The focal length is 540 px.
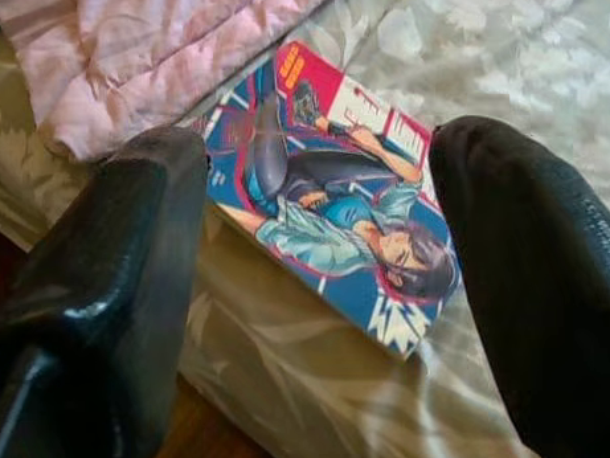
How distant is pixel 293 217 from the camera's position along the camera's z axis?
334 millimetres

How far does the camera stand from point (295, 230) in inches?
13.02

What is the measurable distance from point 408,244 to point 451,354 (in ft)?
0.231

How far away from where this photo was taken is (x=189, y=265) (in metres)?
0.084

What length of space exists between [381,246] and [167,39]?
0.214 metres

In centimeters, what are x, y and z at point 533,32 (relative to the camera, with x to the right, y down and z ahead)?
(19.5, -16.7, 43.6)

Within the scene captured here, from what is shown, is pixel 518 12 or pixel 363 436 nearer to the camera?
pixel 363 436

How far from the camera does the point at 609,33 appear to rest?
1.453 feet

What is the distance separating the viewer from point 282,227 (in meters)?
0.330

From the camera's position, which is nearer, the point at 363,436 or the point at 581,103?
the point at 363,436

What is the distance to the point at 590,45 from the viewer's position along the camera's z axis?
1.427 ft

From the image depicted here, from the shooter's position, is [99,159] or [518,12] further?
[518,12]

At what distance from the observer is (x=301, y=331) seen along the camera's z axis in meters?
0.328

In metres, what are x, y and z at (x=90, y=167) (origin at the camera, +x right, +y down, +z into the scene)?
(-0.146, -0.042, 0.363)

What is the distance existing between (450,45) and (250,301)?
0.261m

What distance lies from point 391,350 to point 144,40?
10.61 inches

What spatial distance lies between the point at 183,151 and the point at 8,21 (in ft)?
1.272

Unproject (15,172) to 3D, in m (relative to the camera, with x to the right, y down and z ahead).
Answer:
(-0.214, -0.042, 0.395)

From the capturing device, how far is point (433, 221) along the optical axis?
1.117 ft

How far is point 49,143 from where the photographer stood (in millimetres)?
346

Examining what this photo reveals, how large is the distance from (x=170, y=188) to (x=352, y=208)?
0.900 ft
